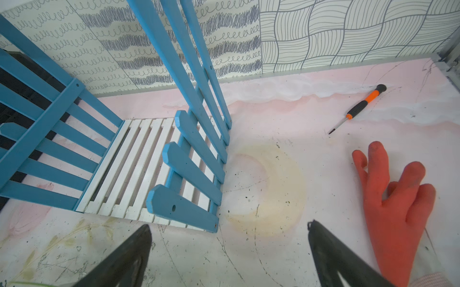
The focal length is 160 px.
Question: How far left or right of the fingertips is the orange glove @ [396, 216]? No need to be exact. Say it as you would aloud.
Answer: twenty centimetres right

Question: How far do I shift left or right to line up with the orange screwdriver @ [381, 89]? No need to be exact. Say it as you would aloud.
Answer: twenty-nine centimetres right

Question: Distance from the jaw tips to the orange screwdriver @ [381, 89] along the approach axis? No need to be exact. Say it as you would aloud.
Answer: twenty-five centimetres

